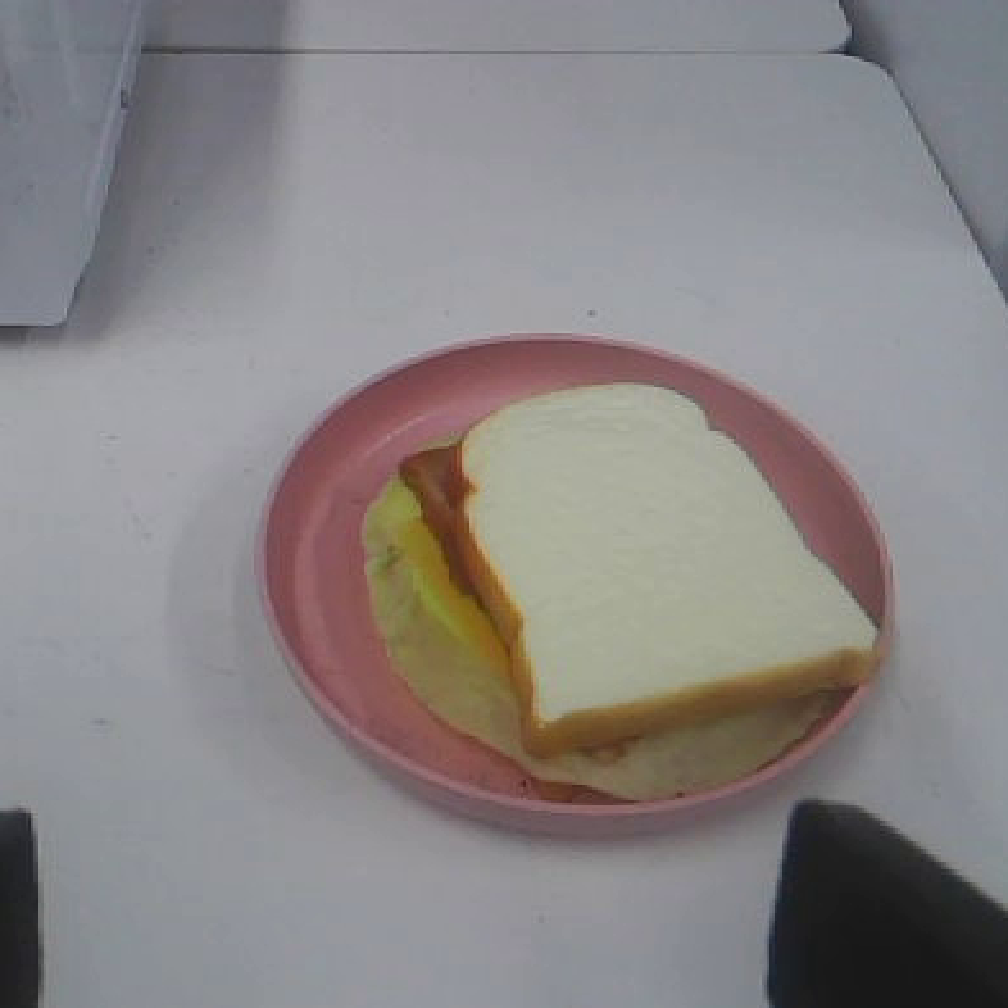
Measured from the camera, the round pink plate is 19.3 inches away.
The sandwich is approximately 5.2 inches in width.
Judging by eye, the sandwich is 15.3 inches from the camera.
